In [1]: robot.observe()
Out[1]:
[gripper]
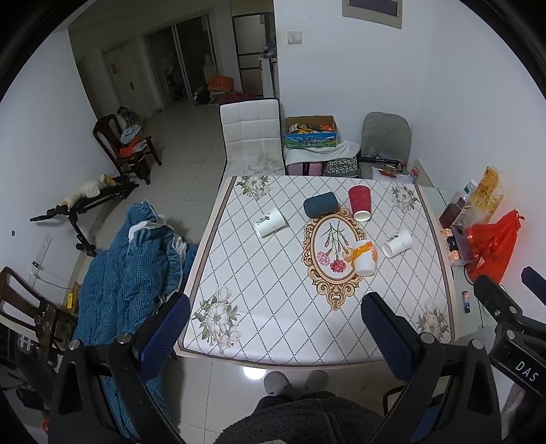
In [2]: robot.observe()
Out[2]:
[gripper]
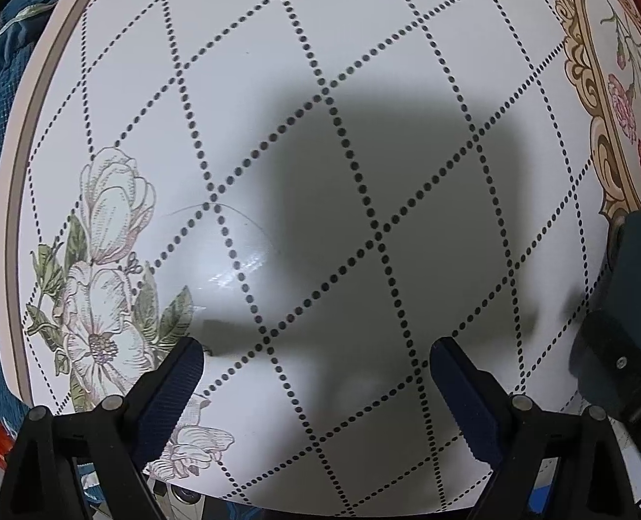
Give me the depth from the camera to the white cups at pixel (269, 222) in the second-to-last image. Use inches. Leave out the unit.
25.6
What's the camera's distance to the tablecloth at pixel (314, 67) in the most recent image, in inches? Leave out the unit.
4.2
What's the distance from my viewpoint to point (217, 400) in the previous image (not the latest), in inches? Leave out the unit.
34.9
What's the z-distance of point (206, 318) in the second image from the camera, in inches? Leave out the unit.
4.8
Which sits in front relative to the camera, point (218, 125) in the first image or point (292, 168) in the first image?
point (292, 168) in the first image
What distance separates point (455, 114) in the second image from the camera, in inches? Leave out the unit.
4.3
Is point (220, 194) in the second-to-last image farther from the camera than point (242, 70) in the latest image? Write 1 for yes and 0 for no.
1
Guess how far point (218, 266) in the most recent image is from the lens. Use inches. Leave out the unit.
4.7
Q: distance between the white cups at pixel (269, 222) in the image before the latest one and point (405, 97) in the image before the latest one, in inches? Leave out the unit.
53.1
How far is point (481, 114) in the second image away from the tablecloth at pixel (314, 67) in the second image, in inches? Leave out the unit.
3.0
